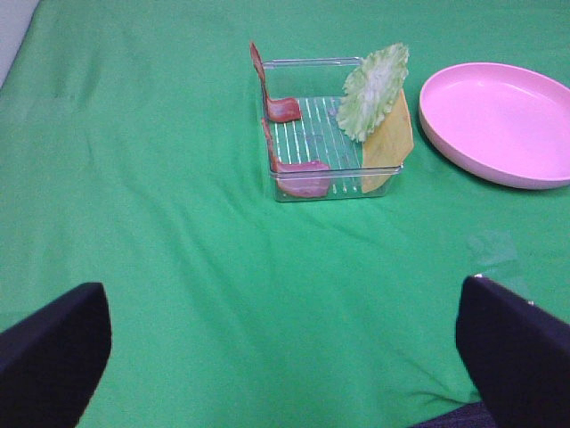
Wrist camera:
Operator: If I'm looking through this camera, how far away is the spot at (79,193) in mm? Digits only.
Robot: 456
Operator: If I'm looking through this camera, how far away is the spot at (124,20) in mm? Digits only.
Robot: 671
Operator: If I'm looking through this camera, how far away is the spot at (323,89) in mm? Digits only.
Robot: 573
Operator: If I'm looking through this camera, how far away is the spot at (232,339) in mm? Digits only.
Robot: 365
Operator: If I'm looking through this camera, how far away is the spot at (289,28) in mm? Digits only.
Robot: 678
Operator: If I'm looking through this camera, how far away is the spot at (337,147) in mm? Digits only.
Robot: 515
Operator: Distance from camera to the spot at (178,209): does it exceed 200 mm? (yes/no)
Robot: yes
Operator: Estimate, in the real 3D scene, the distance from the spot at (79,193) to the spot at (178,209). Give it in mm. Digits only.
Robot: 105
